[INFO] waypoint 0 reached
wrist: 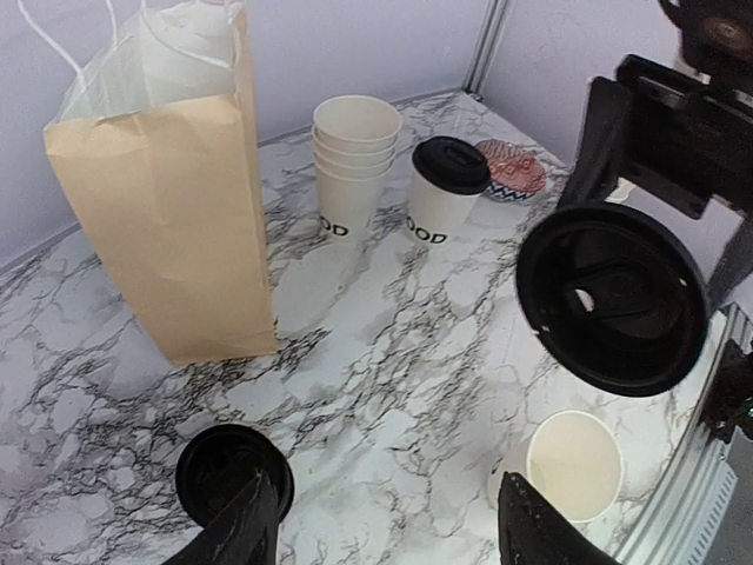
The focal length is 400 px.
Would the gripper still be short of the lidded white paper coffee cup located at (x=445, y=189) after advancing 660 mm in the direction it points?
no

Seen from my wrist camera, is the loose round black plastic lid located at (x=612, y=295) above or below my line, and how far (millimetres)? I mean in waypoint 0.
23 mm up

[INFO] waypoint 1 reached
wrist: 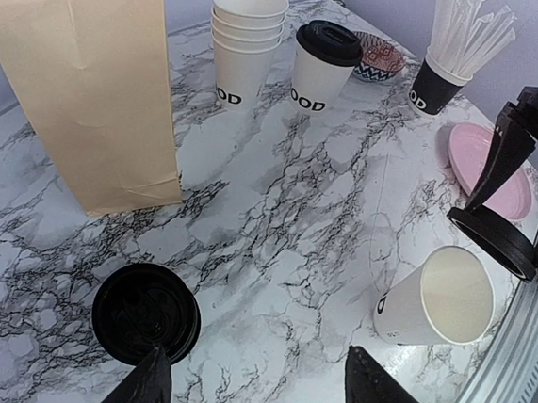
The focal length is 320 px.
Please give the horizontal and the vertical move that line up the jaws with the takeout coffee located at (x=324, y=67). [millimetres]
82 mm to the right, then 85 mm up

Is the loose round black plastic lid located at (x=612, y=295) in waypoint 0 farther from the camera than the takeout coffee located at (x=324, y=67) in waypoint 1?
no

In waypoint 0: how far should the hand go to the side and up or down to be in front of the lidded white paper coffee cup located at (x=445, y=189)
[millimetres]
61 mm to the right, then 17 mm up

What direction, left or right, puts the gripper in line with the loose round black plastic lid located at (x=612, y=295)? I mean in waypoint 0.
right

